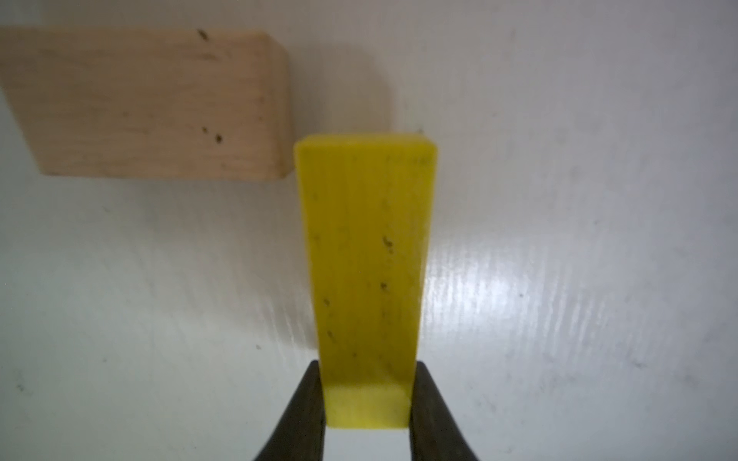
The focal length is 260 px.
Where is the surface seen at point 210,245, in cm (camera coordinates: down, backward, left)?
(0.5, -8.4, 5.1)

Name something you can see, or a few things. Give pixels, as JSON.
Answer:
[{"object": "yellow block", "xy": [365, 247]}]

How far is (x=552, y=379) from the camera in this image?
0.108 m

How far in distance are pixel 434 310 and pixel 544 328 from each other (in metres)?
0.043

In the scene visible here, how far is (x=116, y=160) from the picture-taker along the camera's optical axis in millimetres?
63

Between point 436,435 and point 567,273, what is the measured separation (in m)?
0.066

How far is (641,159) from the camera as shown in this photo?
7.3 cm

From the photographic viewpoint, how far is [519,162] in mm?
74

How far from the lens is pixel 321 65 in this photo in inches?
2.50

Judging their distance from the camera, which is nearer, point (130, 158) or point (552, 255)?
point (130, 158)

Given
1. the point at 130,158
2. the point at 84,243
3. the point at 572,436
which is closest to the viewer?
the point at 130,158

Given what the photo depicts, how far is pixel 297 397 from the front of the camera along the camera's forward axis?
0.247 ft

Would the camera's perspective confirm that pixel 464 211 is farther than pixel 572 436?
No

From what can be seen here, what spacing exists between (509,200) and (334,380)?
73 millimetres

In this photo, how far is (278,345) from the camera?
101 millimetres

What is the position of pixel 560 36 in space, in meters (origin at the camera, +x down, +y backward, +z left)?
(-0.044, -0.062, -0.047)

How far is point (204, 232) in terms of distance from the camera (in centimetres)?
8.2

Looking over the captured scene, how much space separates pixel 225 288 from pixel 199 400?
61 mm
